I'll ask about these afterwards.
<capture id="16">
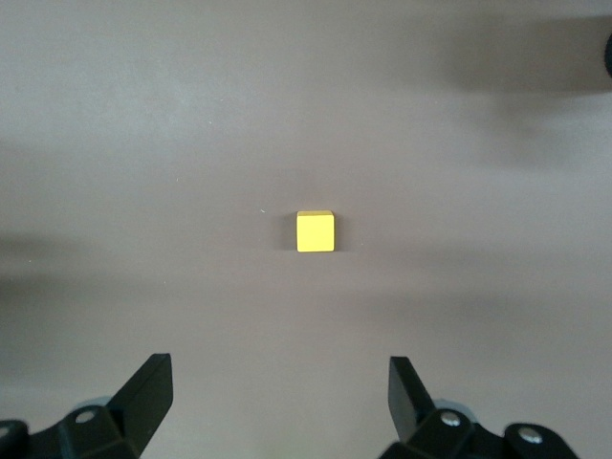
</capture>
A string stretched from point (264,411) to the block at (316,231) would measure 0.327 m.
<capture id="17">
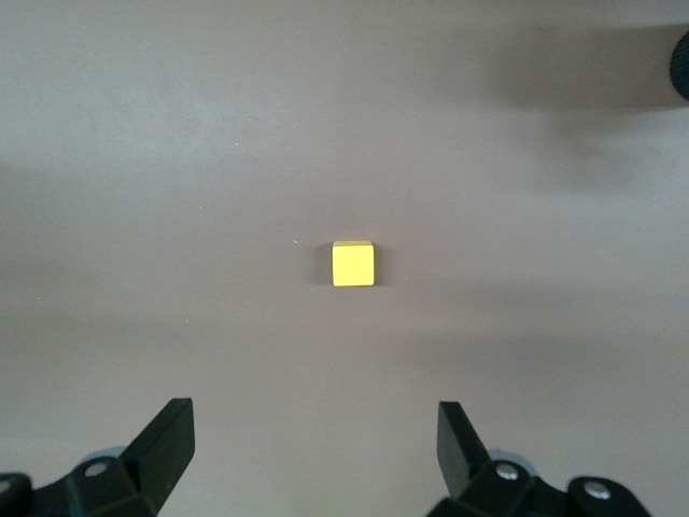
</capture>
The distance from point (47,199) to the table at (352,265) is 0.416 m.
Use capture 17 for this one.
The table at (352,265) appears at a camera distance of 0.508 m.
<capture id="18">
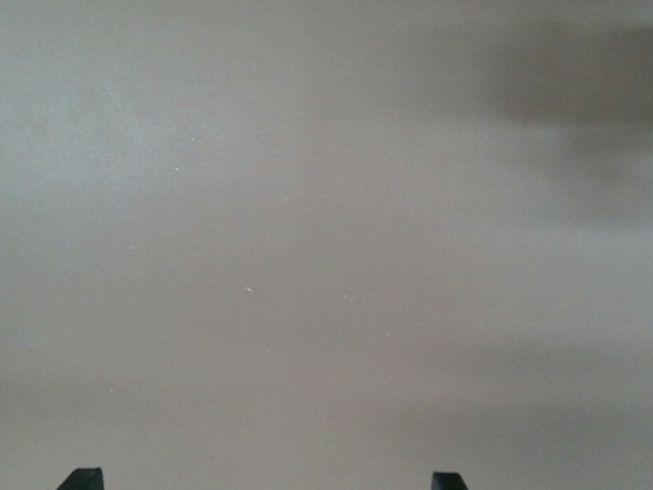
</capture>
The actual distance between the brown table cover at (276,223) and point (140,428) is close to 0.272 m.
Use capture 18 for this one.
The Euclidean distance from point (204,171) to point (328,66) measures 0.164 m.
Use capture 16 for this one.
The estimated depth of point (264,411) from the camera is 0.607 m.
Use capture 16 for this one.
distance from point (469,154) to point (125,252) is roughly 0.525 m
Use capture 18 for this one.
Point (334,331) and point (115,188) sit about 0.273 m from each other.
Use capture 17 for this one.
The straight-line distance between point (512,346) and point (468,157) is 0.264 m.
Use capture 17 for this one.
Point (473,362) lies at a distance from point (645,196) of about 0.309 m.
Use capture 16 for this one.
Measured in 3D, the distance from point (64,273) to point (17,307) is 0.101 m.
